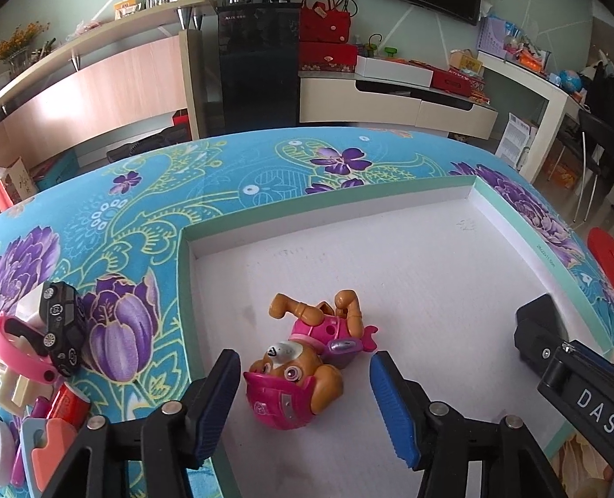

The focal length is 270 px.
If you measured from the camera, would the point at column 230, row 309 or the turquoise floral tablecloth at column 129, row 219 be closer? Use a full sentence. In the comparison between the point at column 230, row 309 and the turquoise floral tablecloth at column 129, row 219, the closer to the camera is the point at column 230, row 309.
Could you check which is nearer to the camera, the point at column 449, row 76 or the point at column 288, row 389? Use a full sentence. Looking at the point at column 449, row 76 and the point at column 288, row 389, what sits nearer the lens is the point at column 288, row 389.
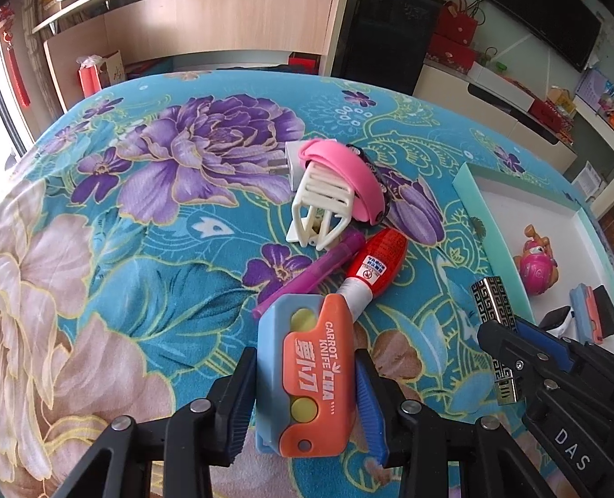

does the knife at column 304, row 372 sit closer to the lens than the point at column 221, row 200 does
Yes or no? Yes.
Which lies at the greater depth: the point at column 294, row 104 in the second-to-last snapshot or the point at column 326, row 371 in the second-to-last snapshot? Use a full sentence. Between the point at column 294, row 104 in the second-to-last snapshot and the point at column 326, row 371 in the second-to-last snapshot, the object deeper in the scene is the point at column 294, row 104 in the second-to-last snapshot.
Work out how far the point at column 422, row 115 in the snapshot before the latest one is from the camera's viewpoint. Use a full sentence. The distance between the lens and the point at column 422, row 115 in the snapshot before the latest one is 127 cm.
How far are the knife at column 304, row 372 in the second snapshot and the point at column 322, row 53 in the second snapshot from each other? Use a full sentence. The 3D distance between the knife at column 304, row 372 in the second snapshot and the point at column 322, row 53 in the second snapshot comes to 144 cm.
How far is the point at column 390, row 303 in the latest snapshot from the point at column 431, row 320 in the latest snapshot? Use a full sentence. The direct distance between the point at column 390, row 303 in the latest snapshot and the point at column 431, row 320 in the latest snapshot works out to 3 cm.
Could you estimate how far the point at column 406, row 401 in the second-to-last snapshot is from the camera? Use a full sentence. The distance between the lens and the point at column 406, row 401 in the second-to-last snapshot is 7 cm.
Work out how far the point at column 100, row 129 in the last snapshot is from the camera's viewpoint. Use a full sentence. The point at column 100, row 129 in the last snapshot has a depth from the camera of 24 cm.
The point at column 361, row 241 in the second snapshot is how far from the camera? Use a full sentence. The point at column 361, row 241 in the second snapshot is at a depth of 17 cm.
